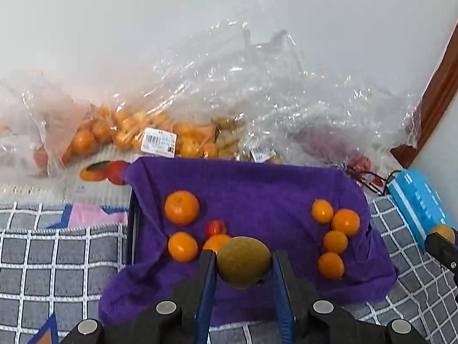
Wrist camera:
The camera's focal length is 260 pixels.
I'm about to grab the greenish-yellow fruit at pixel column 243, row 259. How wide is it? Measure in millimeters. 25 millimeters.
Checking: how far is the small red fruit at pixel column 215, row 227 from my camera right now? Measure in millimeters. 297 millimeters.
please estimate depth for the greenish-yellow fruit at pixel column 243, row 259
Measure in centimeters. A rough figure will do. 11 centimeters.
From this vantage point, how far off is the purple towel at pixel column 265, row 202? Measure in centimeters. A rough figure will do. 37 centimeters.
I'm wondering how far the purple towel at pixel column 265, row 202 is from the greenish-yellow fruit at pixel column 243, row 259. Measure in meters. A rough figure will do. 0.26 meters.
